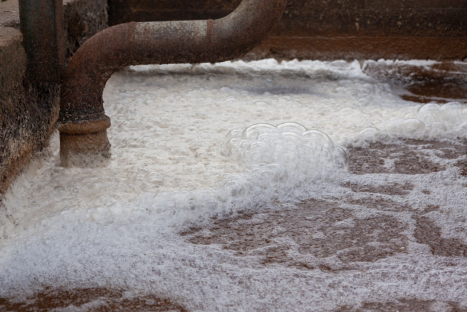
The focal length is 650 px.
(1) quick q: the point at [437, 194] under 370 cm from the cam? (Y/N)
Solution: Y
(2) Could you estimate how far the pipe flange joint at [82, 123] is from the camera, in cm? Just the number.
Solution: 224.7
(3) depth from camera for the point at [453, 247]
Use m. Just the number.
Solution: 1.997
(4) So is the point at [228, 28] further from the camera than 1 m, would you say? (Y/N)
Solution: Y
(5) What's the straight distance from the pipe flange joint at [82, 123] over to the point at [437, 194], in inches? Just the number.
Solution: 49.6
